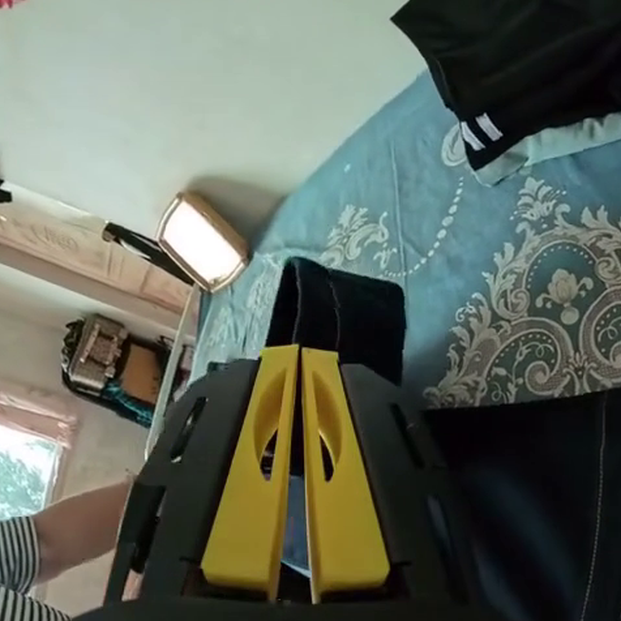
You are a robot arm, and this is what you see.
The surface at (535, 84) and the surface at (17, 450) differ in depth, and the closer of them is the surface at (535, 84).
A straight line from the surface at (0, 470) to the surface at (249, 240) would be 3.19 m long.
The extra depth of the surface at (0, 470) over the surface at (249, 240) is 1.05 m.
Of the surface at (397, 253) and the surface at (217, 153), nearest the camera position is the surface at (397, 253).
